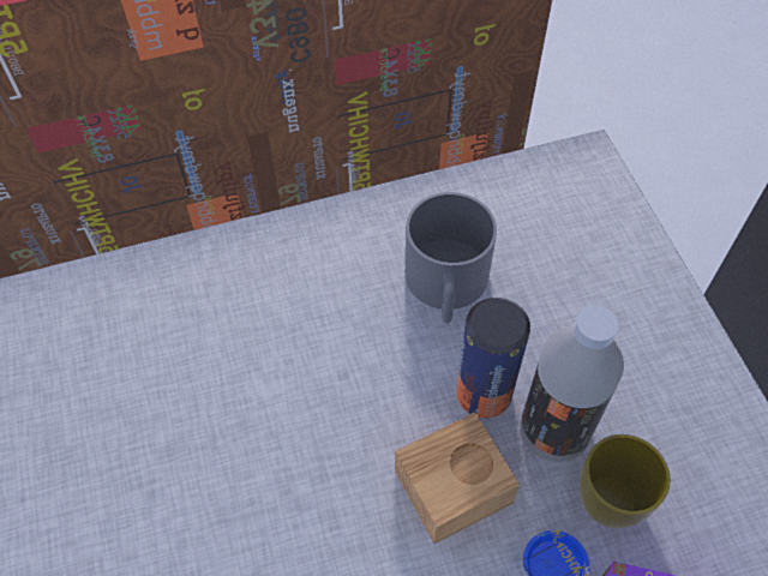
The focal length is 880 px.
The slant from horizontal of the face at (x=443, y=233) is 89°.
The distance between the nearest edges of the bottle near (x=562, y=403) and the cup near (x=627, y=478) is 0.014 m.
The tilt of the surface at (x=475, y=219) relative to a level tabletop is 90°.
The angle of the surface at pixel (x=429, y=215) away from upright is 0°.
